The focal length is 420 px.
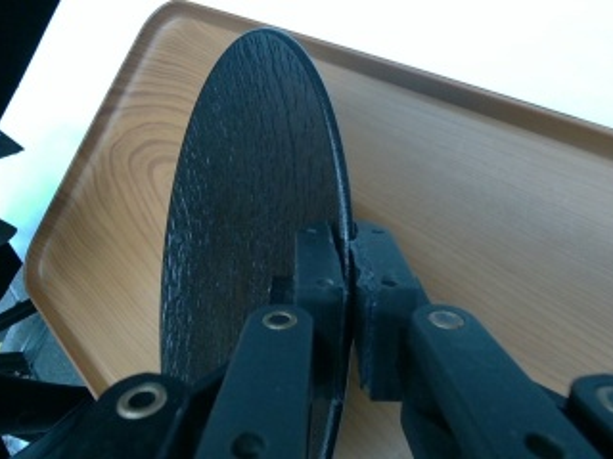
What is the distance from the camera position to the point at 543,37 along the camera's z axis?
0.193 metres

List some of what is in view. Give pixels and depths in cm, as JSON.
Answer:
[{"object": "tray", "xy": [512, 209], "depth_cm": 18.1}, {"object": "plate", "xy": [253, 220], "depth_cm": 17.4}]

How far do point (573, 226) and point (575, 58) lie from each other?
0.255 ft

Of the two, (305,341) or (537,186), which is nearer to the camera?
(305,341)

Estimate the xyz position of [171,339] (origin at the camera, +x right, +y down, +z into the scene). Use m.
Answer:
(-0.072, 0.059, 0.222)

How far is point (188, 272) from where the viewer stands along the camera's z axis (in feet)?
0.712

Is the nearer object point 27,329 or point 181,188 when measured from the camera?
point 181,188

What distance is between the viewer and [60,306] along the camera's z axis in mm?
332

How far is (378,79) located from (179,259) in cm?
14.7

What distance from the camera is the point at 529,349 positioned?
16.7 centimetres

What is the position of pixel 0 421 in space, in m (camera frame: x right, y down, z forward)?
(-0.311, 0.196, 0.419)

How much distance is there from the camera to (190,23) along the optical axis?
0.323m

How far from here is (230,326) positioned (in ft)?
0.580

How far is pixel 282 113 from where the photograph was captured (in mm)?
148

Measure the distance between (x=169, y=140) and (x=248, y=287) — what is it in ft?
0.588

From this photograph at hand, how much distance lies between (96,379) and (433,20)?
0.312 m

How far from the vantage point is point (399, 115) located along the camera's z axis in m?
0.217

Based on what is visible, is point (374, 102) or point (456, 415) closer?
point (456, 415)
